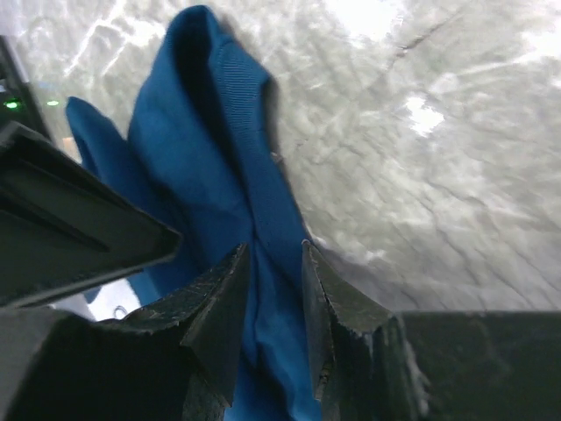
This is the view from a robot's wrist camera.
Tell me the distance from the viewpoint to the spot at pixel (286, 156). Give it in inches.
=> 5.8 in
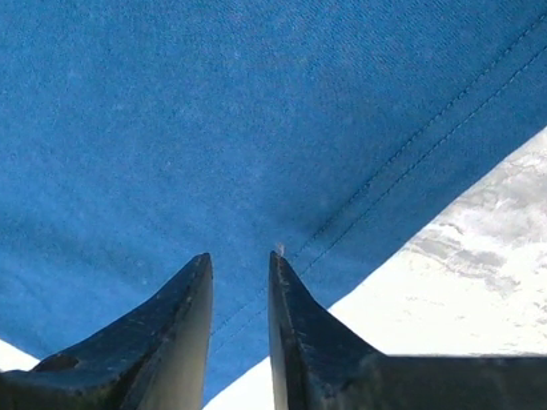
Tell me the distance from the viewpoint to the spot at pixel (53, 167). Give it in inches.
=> 6.6 in
